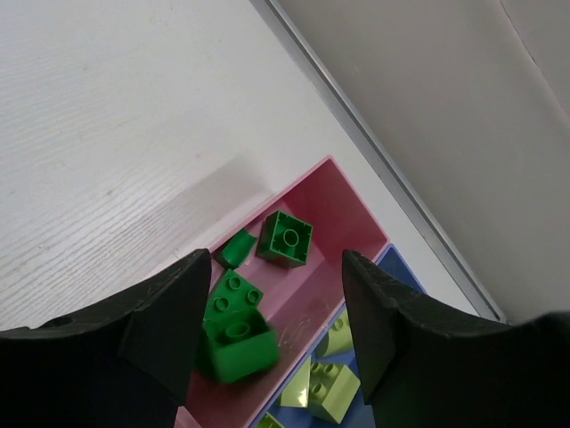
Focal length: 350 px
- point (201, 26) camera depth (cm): 30.0
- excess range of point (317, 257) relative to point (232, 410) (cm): 11.7
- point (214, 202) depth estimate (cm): 25.8
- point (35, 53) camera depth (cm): 21.9
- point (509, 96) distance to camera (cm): 33.6
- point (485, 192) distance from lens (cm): 40.0
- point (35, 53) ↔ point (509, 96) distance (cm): 39.5
